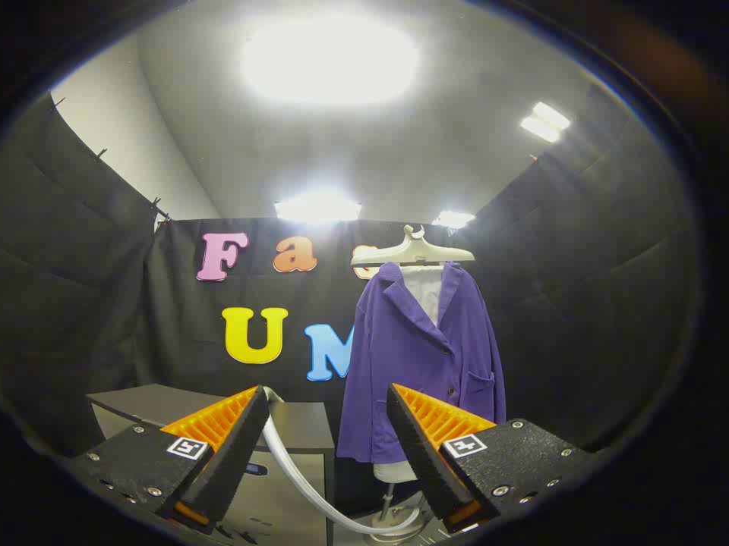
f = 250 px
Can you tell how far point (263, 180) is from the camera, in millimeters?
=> 2575 millimeters
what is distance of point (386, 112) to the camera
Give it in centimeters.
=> 176.7 centimeters
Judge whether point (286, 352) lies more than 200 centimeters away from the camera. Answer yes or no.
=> No
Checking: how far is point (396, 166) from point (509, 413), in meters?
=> 2.743 meters
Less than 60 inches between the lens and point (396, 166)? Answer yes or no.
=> No
